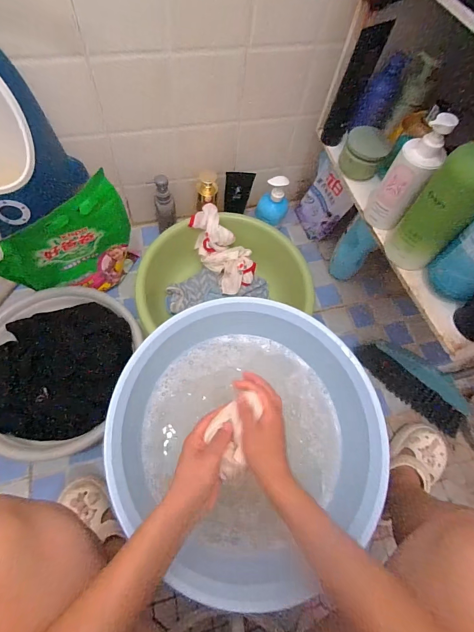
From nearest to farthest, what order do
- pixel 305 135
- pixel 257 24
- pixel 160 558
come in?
pixel 160 558, pixel 257 24, pixel 305 135

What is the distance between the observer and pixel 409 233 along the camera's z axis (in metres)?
0.537

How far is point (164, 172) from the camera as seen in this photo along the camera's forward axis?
79.1cm

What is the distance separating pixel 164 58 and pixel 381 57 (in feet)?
1.318

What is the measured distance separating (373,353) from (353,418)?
35.5cm

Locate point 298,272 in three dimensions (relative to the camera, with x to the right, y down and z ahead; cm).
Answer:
(14.9, -11.0, 77.8)

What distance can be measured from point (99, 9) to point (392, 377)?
97.6 centimetres

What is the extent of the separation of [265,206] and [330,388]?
21.33 inches

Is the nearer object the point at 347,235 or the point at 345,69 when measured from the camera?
the point at 345,69

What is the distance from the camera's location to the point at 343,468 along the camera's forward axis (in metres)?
0.525

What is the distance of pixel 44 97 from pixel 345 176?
24.40 inches

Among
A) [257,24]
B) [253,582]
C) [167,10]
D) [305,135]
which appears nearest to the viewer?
[253,582]

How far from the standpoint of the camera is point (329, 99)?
2.112ft

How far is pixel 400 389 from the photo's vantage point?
84.5 cm

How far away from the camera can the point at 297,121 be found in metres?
0.789

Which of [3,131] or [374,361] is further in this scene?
[374,361]

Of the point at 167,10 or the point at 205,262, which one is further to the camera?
the point at 205,262

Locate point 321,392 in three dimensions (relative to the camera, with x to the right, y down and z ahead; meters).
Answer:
(0.149, 0.133, 0.587)

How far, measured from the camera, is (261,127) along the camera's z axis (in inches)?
30.35

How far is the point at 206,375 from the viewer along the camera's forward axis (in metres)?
0.582

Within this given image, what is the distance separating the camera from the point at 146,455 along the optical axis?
20.29 inches

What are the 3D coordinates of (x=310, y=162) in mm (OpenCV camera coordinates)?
(213, -451, 906)

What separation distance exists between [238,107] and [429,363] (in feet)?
2.518
